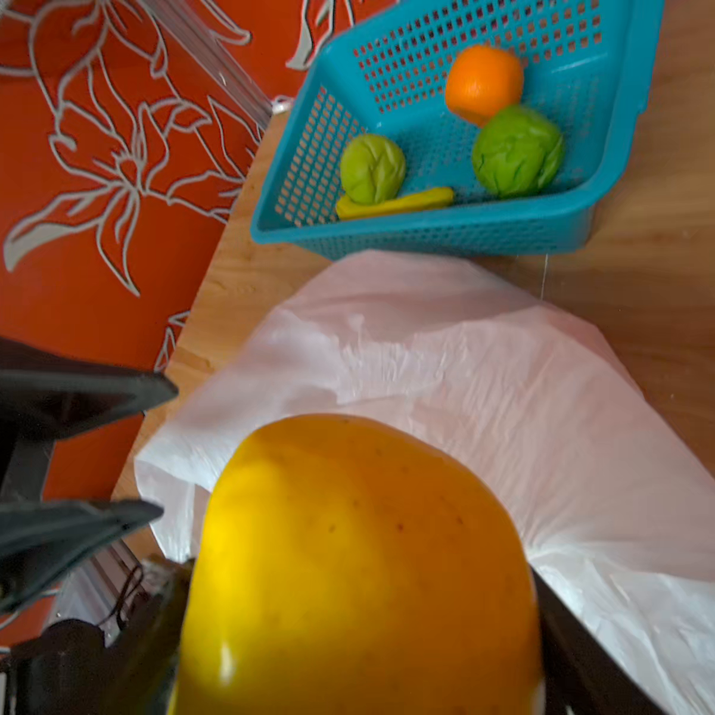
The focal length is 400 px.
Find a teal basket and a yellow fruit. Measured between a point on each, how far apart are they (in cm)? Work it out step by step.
Teal basket: pixel (582, 46), depth ~ 37.6 cm
Yellow fruit: pixel (344, 634), depth ~ 6.0 cm
Offset across the image ~ 37.4 cm
Depth offset = 37.6 - 6.0 = 31.6 cm
Straight-line distance = sqrt(offset across the image**2 + depth offset**2) = sqrt(37.4**2 + 31.6**2) = 49.0 cm
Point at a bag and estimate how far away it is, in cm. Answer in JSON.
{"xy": [407, 341], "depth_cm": 21.8}
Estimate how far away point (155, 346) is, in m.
0.694
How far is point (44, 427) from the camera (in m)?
0.174
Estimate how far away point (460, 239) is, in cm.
34.2
